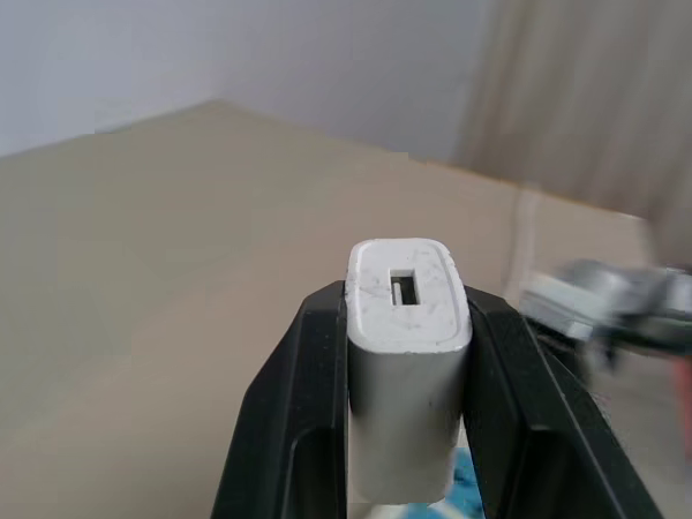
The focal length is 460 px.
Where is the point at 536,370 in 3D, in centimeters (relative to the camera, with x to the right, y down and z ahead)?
(2.7, 1.6, 6.3)

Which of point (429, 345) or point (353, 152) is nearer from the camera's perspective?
point (429, 345)

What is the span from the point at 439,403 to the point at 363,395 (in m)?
0.013

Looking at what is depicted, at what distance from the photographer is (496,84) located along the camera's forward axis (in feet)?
4.232

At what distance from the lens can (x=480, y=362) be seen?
0.233 ft

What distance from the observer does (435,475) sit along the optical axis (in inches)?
3.51

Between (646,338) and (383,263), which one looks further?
(646,338)

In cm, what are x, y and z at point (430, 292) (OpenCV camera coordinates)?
(1.5, 0.6, 8.3)

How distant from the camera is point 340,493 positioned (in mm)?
62

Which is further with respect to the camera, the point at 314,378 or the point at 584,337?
the point at 584,337

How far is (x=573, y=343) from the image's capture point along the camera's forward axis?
10.06 inches

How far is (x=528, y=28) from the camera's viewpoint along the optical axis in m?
1.185

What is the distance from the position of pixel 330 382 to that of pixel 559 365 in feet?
0.109

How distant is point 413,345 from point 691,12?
1322mm

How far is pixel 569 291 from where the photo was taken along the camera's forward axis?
26.0cm

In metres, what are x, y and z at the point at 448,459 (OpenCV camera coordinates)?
(0.020, 0.039, 0.087)

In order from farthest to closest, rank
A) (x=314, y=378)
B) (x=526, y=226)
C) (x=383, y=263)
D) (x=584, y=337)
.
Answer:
(x=526, y=226) > (x=584, y=337) > (x=383, y=263) > (x=314, y=378)

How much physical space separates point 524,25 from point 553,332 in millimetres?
1196

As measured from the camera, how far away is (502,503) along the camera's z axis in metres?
0.063

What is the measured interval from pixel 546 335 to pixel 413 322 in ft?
0.686

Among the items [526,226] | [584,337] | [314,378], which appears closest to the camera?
[314,378]

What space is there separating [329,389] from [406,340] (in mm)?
18

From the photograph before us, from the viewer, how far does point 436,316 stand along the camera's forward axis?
7.7 cm
